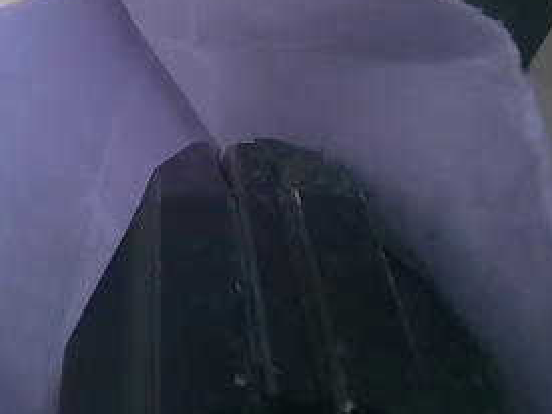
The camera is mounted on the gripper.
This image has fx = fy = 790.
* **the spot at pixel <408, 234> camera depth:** 77 mm
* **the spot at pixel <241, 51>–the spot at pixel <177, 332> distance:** 38 mm
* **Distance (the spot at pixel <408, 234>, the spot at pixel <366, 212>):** 8 mm
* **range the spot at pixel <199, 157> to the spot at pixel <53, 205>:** 31 mm
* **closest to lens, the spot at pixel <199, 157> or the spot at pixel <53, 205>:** the spot at pixel <199, 157>
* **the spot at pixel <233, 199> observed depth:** 71 mm
